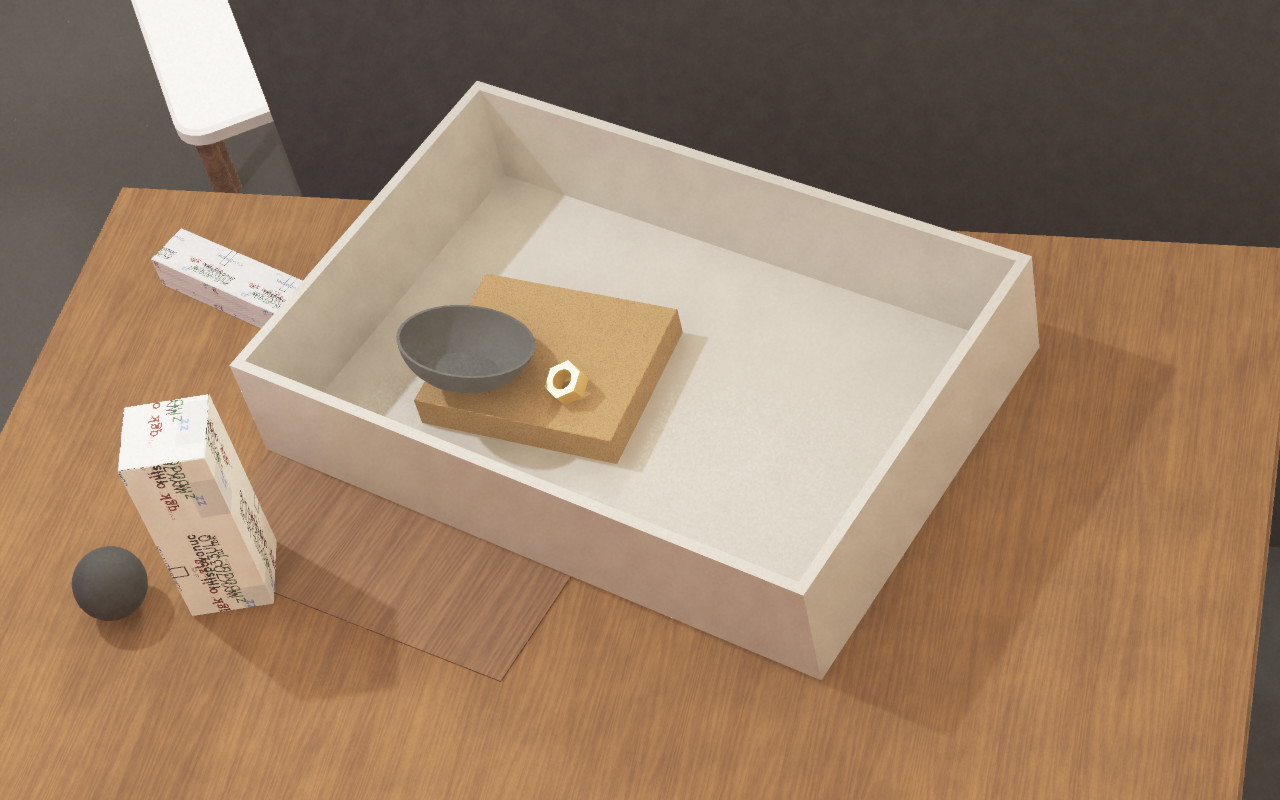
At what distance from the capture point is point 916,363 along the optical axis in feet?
7.69

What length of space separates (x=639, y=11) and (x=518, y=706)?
91.5cm

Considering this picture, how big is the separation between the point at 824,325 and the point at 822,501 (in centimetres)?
20.7

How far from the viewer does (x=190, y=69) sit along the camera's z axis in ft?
11.46

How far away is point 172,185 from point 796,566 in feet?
6.80

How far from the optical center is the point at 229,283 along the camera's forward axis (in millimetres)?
2518

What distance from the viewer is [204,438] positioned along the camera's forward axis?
215.5 cm

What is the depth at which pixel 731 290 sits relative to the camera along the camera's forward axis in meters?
2.44

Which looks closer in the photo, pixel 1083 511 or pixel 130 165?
pixel 1083 511

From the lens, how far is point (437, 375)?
90.60 inches

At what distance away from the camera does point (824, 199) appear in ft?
7.66

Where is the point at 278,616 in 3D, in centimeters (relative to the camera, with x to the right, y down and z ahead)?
(-32.0, 19.2, 228.9)

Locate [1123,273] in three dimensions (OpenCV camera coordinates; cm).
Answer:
(44.5, -11.6, 237.9)

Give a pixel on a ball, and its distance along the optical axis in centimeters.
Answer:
(109, 583), 227.1 centimeters

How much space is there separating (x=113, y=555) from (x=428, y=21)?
0.85 metres

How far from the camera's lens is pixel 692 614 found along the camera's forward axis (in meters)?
2.19

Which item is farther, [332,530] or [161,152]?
[161,152]

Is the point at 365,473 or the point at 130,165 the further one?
the point at 130,165
